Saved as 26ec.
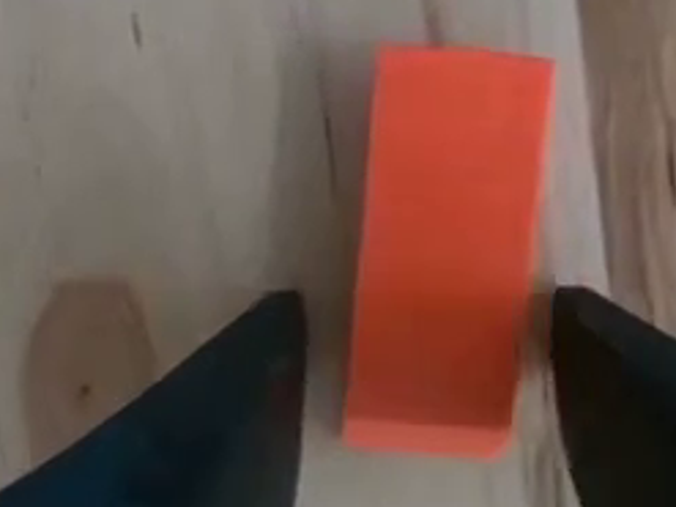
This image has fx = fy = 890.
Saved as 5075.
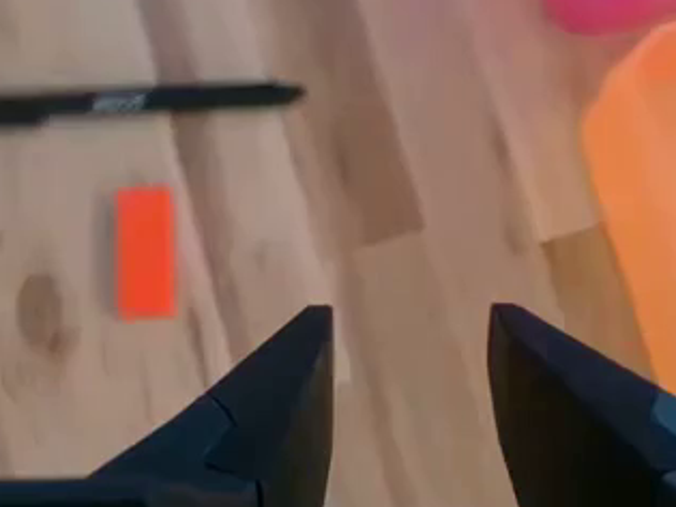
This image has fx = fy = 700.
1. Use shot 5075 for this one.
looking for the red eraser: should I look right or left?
left
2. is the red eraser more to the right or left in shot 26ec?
right
